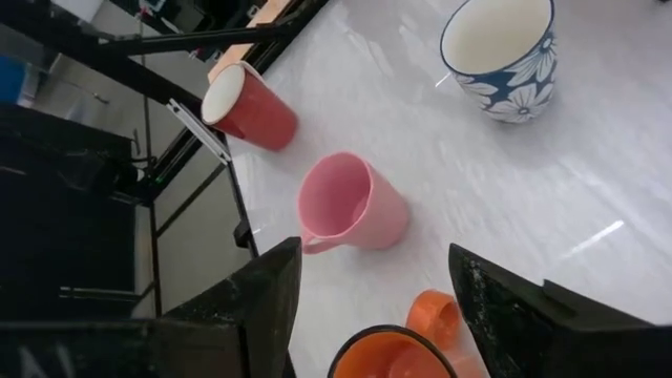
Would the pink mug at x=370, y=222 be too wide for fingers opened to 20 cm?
no
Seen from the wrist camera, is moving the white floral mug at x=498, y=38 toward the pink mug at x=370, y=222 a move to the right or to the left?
left
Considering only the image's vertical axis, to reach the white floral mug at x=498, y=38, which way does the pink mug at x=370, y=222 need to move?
up
